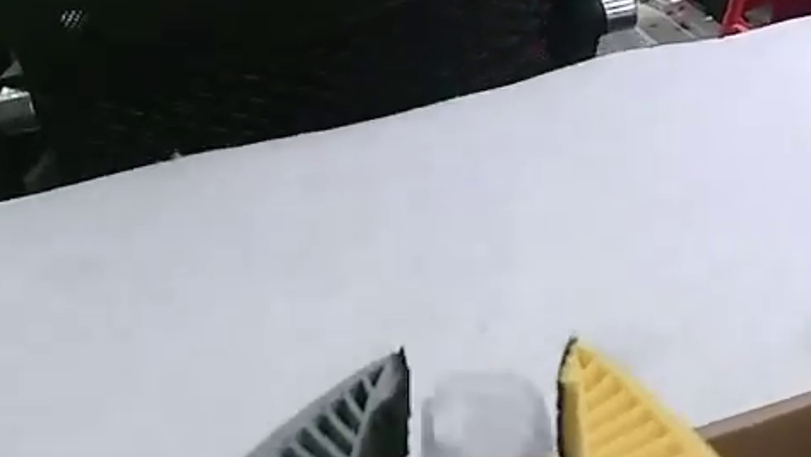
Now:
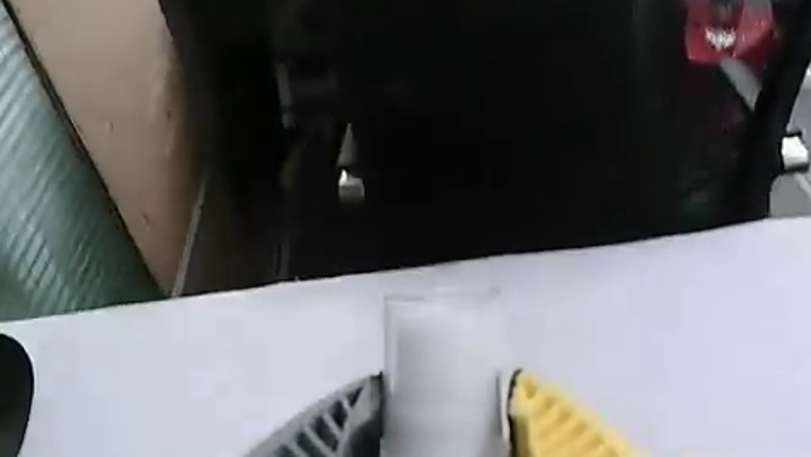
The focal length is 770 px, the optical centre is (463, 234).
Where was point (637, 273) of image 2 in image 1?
[433, 149]
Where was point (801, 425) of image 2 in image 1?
[727, 332]
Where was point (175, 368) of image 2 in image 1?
out of view
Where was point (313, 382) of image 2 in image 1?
out of view
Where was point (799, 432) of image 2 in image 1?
[727, 344]
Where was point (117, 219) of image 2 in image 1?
out of view
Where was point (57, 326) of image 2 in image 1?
out of view
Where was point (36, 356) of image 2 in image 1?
out of view
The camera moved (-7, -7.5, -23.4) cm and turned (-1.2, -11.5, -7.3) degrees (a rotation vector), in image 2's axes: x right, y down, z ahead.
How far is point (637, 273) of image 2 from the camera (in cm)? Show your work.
In image 1: (433, 149)
Lens distortion: small
Without the rotation = (433, 149) rotated by (1.2, 11.5, 7.3) degrees = (601, 138)
Shift in y = 138 - 273 = -135 px
Pixels from centre = 138 - 234 = -96 px
Depth = (focal length × move down - pixels from centre × move ahead) / shift = (770 × (-7.5) - (-96) × (-23.4)) / (-135) = (-5775 - 2246.4) / (-135) = -8021.4 / (-135) = 59.4 cm
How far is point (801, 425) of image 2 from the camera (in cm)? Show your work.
In image 1: (727, 332)
Lens distortion: small
Without the rotation = (727, 332) rotated by (1.2, 11.5, 7.3) degrees = (898, 370)
Shift in x = 898 - 801 = 97 px
Pixels from centre = 898 - 463 = 435 px
Depth = (focal length × move right - pixels from centre × move ahead) / shift = (770 × (-7) - 435 × (-23.4)) / 97 = (-5390 - (-10179)) / 97 = 4789 / 97 = 49.4 cm
